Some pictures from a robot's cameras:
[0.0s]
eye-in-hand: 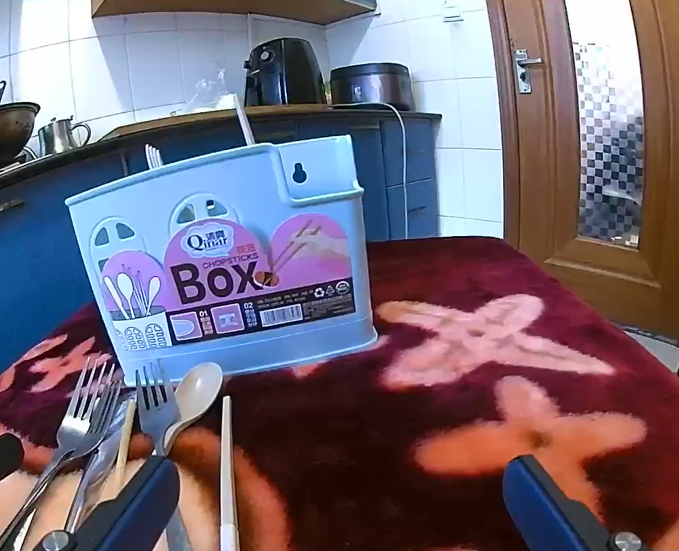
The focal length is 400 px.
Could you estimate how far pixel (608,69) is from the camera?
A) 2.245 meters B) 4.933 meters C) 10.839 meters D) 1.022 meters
D
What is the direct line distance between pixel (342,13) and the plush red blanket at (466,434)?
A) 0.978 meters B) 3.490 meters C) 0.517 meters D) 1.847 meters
D
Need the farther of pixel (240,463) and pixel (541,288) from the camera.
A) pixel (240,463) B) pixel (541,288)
B
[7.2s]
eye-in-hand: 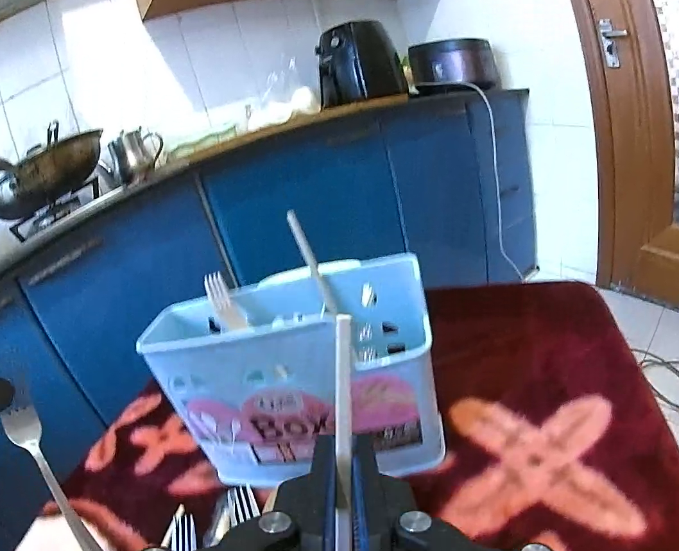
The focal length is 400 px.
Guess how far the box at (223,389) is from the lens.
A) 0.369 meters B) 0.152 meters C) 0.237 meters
C
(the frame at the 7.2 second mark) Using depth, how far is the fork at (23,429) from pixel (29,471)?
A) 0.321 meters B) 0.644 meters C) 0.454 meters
B
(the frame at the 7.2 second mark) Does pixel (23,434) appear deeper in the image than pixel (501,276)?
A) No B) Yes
A
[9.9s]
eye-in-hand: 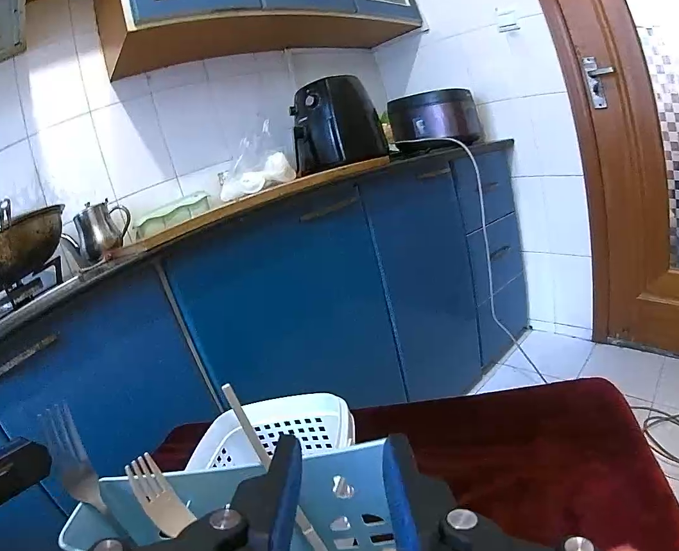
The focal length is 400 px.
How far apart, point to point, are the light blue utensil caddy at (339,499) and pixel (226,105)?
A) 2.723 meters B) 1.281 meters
B
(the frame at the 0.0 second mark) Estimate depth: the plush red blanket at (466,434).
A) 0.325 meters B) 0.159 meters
B
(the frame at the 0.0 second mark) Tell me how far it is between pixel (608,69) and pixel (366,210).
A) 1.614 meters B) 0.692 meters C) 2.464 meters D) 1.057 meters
D
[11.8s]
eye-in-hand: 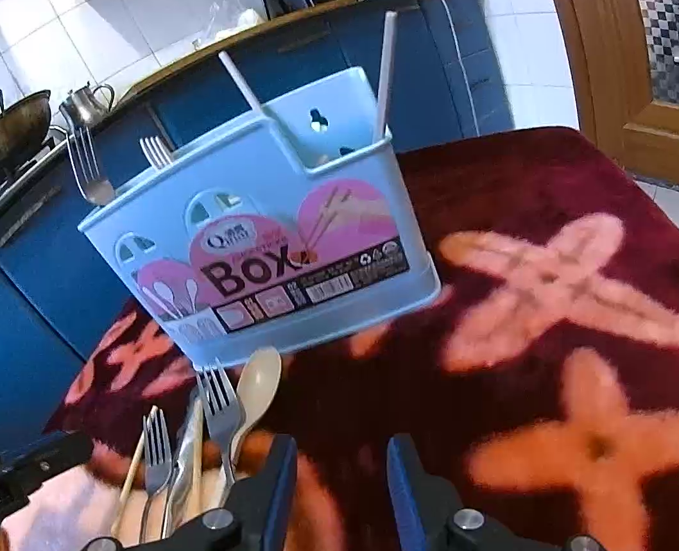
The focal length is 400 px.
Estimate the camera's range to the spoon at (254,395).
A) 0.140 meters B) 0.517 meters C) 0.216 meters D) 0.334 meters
C
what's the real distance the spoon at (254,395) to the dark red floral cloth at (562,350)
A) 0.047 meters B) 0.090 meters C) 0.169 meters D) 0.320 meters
C
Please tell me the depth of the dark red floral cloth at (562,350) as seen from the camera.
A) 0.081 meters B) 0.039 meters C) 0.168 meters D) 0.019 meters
C
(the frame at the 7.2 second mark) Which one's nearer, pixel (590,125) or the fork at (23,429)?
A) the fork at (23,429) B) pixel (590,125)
A
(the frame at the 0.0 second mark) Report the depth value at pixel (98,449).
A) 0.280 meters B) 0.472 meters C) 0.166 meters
C
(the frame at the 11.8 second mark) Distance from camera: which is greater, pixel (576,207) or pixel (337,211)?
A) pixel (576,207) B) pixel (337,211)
A
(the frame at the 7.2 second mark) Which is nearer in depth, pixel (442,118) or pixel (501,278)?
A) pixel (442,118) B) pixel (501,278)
A
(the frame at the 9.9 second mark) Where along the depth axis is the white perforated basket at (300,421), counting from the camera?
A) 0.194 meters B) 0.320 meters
B
